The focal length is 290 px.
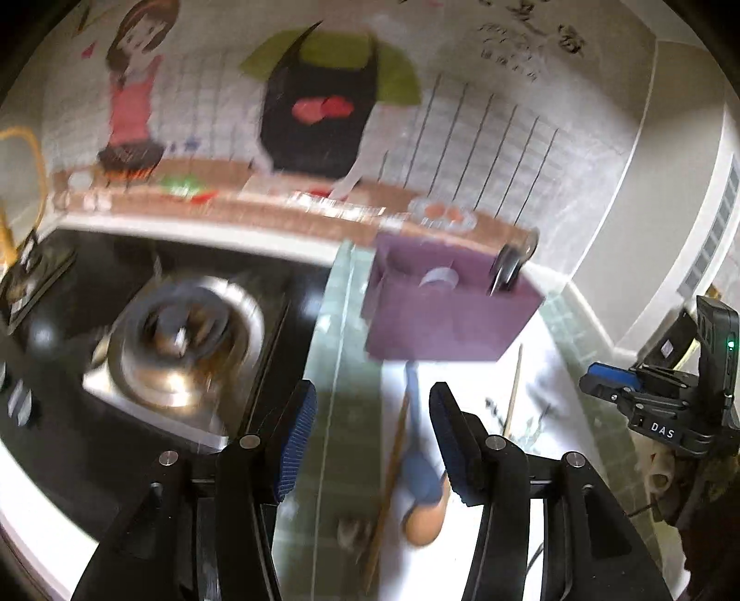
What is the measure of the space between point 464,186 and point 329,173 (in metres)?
0.209

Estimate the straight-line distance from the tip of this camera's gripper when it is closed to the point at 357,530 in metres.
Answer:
0.132

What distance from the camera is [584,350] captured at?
15.23 inches

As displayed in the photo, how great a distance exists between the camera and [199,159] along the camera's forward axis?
0.365 meters

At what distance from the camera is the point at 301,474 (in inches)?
7.21

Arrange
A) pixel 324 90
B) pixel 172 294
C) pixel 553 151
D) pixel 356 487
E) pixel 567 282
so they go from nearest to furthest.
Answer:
pixel 356 487
pixel 172 294
pixel 324 90
pixel 553 151
pixel 567 282

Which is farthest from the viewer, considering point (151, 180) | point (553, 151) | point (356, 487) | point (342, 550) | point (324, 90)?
point (151, 180)

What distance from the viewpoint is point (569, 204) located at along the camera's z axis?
39.0 cm

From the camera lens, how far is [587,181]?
1.162 ft

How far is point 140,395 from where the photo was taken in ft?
0.609

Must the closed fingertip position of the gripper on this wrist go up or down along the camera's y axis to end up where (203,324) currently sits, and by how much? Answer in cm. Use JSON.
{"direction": "up", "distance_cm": 2.4}

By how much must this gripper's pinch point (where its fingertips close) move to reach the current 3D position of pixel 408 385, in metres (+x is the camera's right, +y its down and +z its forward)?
(0.038, 0.040, 0.152)

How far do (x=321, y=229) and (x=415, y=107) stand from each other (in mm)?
244

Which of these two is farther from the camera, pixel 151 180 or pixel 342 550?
pixel 151 180

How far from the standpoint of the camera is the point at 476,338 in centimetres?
29.2

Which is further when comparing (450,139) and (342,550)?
(450,139)

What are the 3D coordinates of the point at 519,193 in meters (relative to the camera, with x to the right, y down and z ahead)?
(0.243, -0.196, 0.393)

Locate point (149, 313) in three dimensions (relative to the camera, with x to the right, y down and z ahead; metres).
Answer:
(-0.220, 0.000, 0.220)

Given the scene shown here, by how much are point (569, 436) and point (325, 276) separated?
386 millimetres

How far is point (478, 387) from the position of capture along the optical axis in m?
0.303

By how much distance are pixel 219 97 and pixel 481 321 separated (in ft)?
1.603

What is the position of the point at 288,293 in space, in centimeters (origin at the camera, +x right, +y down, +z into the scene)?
(-10.0, -2.4, 33.5)

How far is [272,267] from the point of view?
367 mm

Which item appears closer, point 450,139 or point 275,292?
point 275,292

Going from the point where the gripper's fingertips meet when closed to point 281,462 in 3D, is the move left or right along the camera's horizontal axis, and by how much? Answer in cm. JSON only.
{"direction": "left", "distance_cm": 2.5}

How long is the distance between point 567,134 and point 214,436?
599 millimetres

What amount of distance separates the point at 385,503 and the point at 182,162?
0.563m
